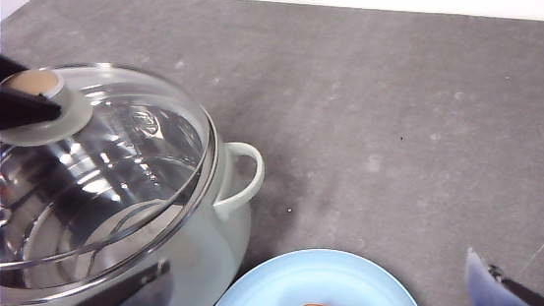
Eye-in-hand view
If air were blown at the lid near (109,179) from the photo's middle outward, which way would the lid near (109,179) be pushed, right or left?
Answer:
Left
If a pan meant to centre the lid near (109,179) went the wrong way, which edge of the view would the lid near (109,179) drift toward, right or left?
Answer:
Left
